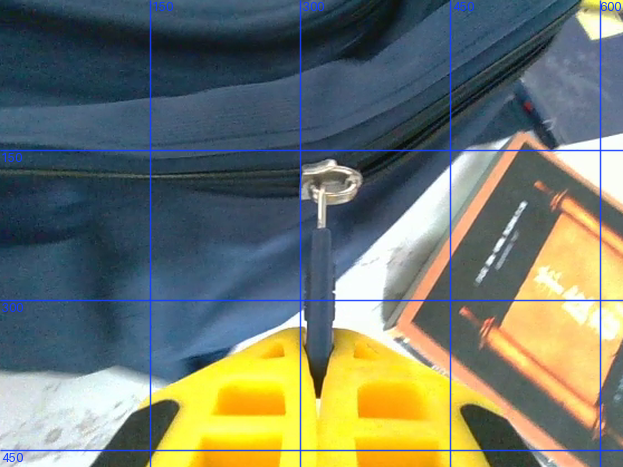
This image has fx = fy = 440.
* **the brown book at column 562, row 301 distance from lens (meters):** 0.22
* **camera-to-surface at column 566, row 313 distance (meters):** 0.22
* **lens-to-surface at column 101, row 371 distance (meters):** 0.17
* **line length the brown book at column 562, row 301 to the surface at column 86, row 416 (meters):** 0.22
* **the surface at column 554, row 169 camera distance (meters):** 0.25
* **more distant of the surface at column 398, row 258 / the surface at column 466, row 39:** surface at column 398, row 258
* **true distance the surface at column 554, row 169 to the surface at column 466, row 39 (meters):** 0.18
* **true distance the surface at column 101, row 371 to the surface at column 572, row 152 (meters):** 0.30
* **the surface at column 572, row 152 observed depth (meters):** 0.29
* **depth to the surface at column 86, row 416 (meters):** 0.17
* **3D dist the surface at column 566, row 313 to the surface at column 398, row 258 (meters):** 0.09
